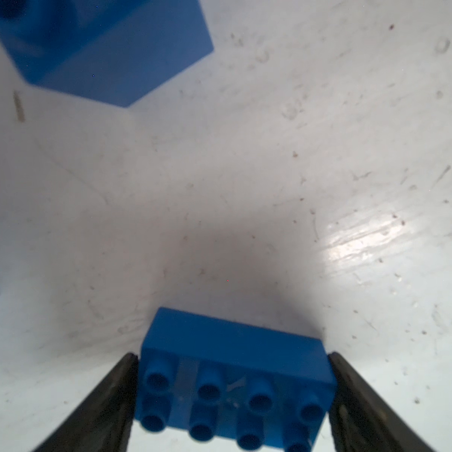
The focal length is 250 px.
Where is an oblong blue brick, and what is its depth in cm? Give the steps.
Pixel: (234, 377)
Endpoints: (139, 366), (332, 405)
Apparent span = √((332 − 139)² + (405 − 366)²) = 197 px
Actual span ≈ 6.3 cm
Distance = focal length × actual span ÷ apparent span = 250 × 6.3 ÷ 197 = 8.0 cm
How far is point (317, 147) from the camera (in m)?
0.078
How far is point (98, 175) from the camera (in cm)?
8.4
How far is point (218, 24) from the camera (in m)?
0.070
